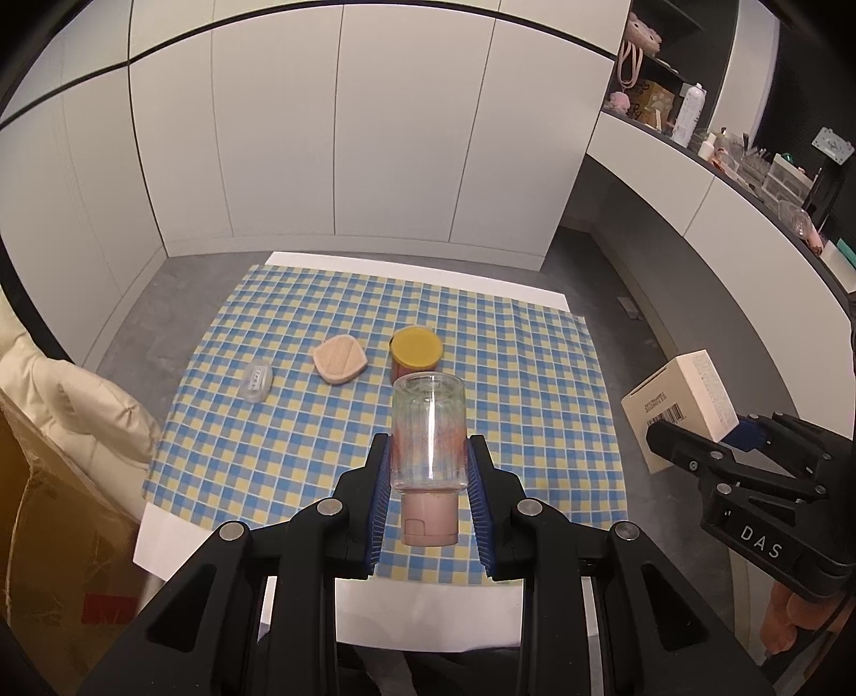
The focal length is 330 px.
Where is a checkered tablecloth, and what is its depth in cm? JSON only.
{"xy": [535, 375], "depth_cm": 43.3}
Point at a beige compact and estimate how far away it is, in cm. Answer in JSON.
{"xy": [339, 360], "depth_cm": 38.4}
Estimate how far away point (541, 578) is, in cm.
5.3
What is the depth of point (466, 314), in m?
0.488
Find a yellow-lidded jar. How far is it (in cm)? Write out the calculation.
Location: (416, 351)
Opposite edges: (391, 358), (441, 342)
Size in the image = √((441 − 391)² + (358 − 342)²) = 52 px
True size ≈ 5.8 cm
Distance from the camera = focal length × true size ÷ size in the image = 330 × 5.8 ÷ 52 = 36.8 cm
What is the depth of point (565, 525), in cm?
6.9
